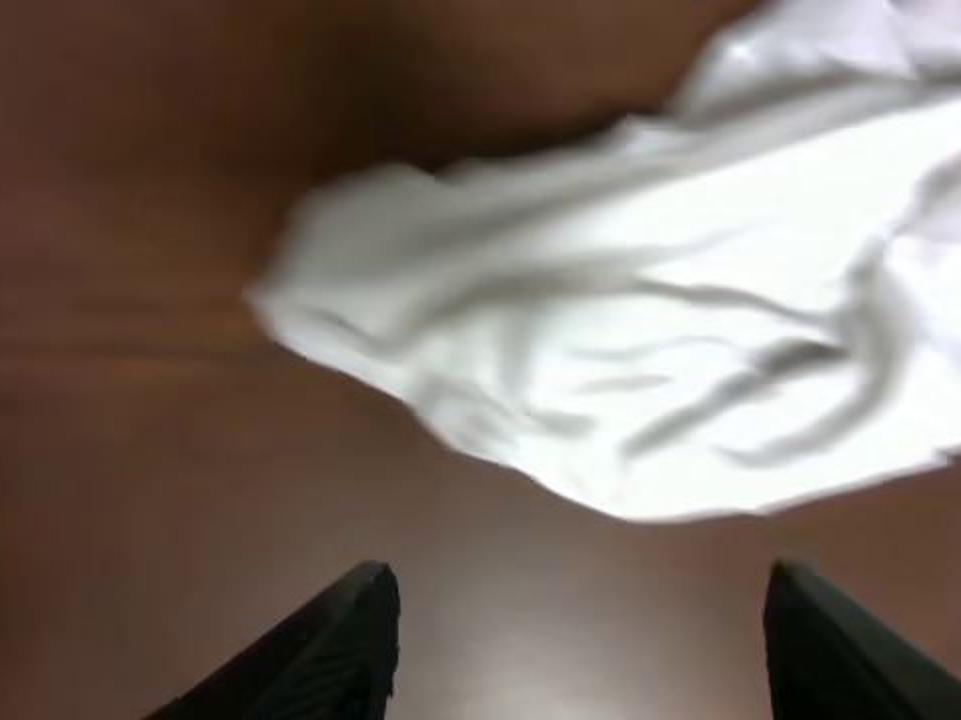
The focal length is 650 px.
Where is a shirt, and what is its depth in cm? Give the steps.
Position in the image: (725, 301)
Edge pixels: (703, 52), (811, 499)
Apparent size = √((811 - 703)² + (499 - 52)²) = 460 px
Real size ≈ 19.3 cm
Distance from the camera = focal length × real size / apparent size = 650 × 19.3 / 460 = 27.3 cm
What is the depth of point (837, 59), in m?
0.28
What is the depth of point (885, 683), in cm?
6.0
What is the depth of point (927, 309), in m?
0.27
